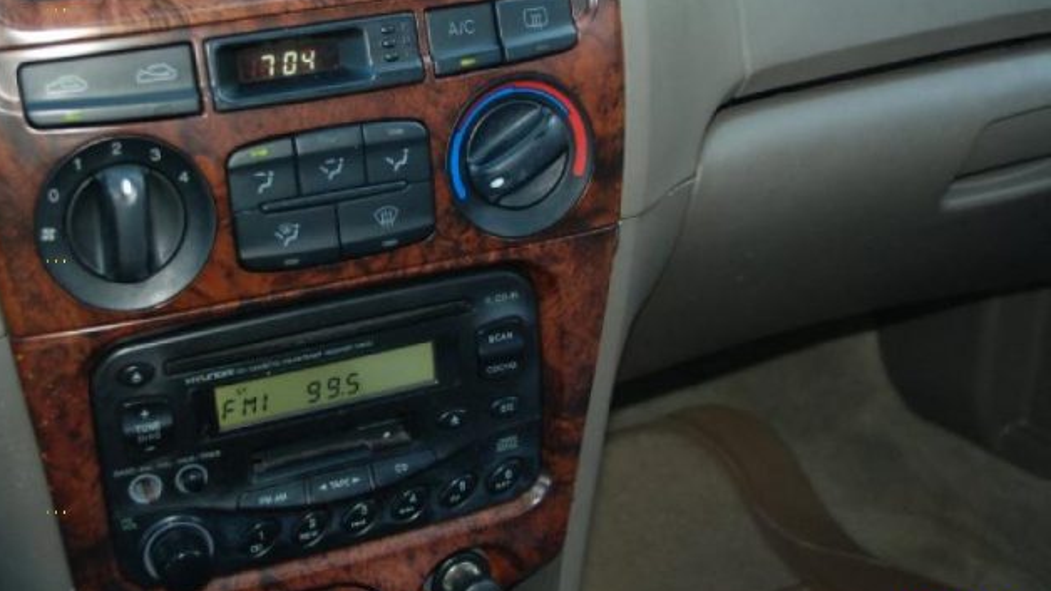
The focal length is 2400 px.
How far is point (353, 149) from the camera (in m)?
0.955
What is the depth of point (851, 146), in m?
1.127
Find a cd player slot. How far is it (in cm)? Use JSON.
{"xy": [312, 339], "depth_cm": 98.4}
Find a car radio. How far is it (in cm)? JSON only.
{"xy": [317, 426], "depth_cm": 100.3}
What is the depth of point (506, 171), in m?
0.984
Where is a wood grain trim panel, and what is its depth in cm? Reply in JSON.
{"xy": [210, 138], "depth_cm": 93.5}
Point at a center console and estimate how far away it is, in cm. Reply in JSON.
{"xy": [290, 159], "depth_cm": 94.8}
